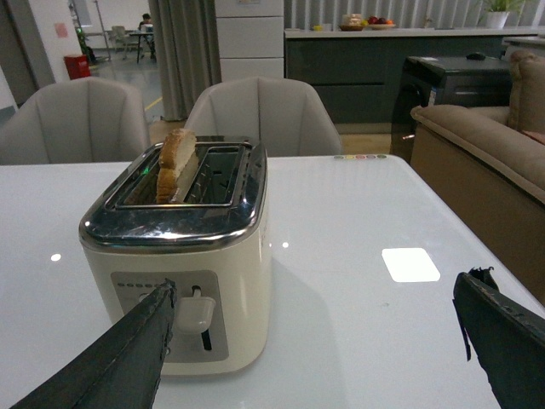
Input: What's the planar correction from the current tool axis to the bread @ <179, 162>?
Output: To center the bread @ <179, 162> on the tool axis, the gripper moves 0.102 m to the left and 0.059 m down.
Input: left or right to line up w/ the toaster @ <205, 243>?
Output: Left!
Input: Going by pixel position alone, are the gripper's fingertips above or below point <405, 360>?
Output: The gripper's fingertips appear above point <405, 360> in the photo.
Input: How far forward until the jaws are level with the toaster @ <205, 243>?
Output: Still 0.128 m.
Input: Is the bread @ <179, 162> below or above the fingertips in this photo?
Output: In the photo, the bread @ <179, 162> is above the fingertips.
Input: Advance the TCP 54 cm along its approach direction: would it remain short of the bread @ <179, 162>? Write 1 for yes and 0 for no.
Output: 0
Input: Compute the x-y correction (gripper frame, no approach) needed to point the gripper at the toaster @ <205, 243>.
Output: In the gripper's own frame, pointing the fingers straight at the toaster @ <205, 243> calls for a shift of 0.059 m to the left and 0.078 m down.
